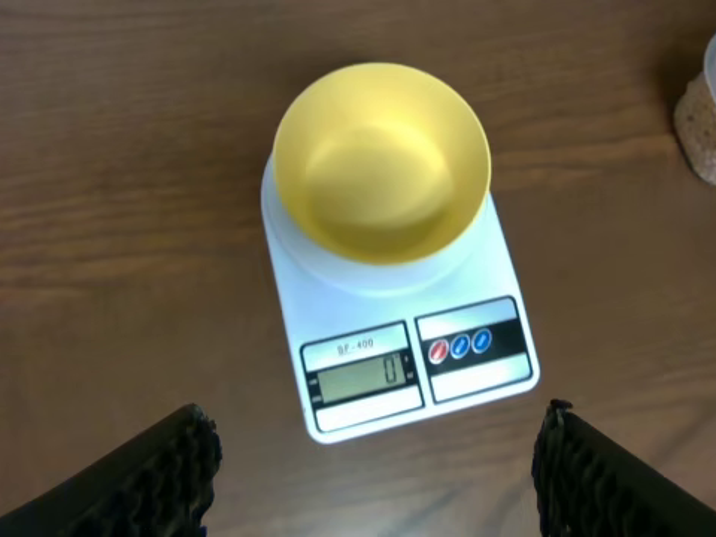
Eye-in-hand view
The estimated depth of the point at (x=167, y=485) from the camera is 8.1 centimeters.
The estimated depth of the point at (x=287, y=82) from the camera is 36.7 centimeters.
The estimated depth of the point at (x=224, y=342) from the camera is 32.0 centimeters.
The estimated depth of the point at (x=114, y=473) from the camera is 6.8 centimeters.
